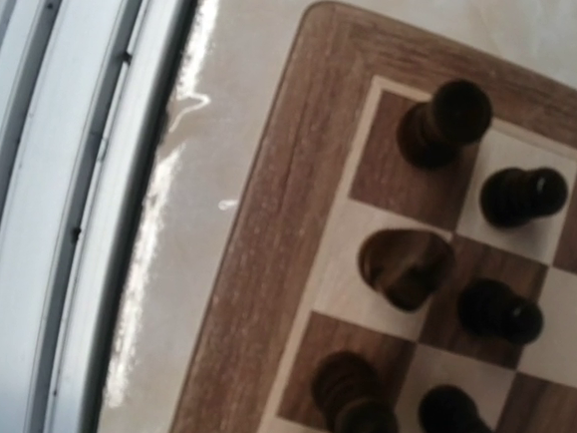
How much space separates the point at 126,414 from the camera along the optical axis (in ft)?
0.505

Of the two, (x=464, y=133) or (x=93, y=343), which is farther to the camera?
(x=93, y=343)

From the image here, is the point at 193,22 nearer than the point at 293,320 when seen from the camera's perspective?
No

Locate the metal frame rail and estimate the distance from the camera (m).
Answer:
(70,232), 0.156 m

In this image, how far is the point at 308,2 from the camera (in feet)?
0.520

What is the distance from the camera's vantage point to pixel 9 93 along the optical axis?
0.156m

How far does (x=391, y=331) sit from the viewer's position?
0.429 ft

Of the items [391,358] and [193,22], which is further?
[193,22]

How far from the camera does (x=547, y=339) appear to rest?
0.426 ft

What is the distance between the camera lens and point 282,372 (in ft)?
0.428

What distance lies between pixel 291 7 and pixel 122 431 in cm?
14.8

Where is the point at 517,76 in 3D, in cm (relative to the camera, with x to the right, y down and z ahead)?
(6.4, -3.9, 13.3)

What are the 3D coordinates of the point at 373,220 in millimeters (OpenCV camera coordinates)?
(22, 1, 132)

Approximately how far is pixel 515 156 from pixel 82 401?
15.3 cm

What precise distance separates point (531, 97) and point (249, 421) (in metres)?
0.118

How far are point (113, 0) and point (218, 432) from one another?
13.9 centimetres

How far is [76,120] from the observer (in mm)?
157

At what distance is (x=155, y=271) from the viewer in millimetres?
155
